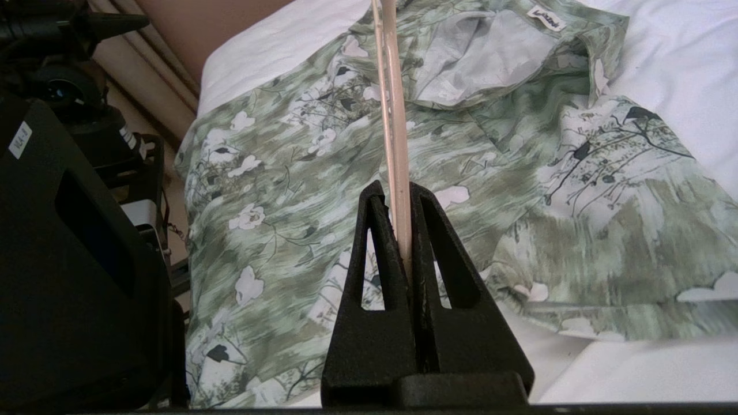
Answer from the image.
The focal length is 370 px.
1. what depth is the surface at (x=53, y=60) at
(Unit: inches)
Maybe 20.4 inches.
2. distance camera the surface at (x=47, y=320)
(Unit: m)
It's roughly 0.306 meters from the lens.
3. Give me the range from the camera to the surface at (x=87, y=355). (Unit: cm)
Roughly 34.6 centimeters from the viewpoint.
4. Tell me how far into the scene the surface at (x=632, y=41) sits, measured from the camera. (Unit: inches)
Close to 14.9 inches.
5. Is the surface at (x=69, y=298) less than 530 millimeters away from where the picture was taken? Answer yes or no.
Yes
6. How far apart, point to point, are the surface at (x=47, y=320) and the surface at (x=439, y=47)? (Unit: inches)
Close to 20.2 inches.
